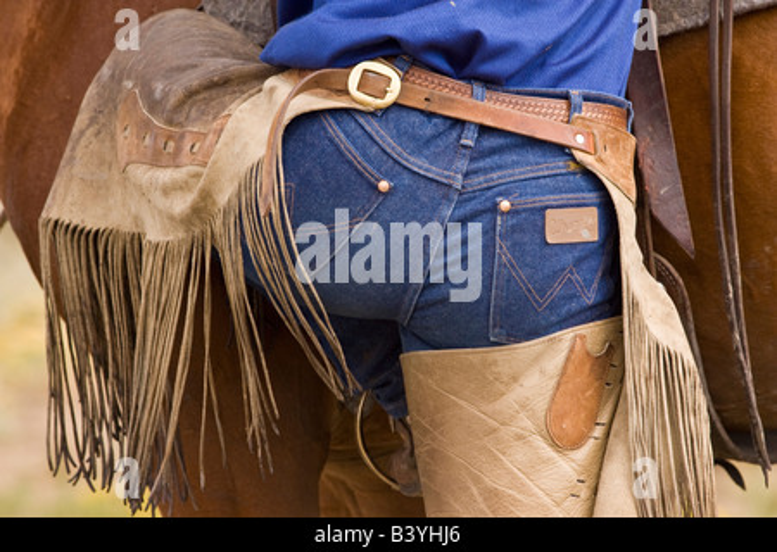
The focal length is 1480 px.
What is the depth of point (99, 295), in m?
1.862
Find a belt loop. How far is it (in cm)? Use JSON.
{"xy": [472, 126], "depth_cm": 159.2}
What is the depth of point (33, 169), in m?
2.107
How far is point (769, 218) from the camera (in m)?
1.834
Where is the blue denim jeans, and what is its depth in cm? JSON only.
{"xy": [442, 235], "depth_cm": 159.5}
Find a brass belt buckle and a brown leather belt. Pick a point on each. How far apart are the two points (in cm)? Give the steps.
Brass belt buckle: pixel (389, 88), depth: about 159.2 cm
Brown leather belt: pixel (444, 102), depth: about 159.2 cm
Gap in the image plane: about 6.1 cm
Depth gap = 159.2 - 159.2 = 0.0 cm
Distance = sqrt(gap in the image plane^2 + depth gap^2) = sqrt(6.1^2 + 0.0^2) = 6.1 cm
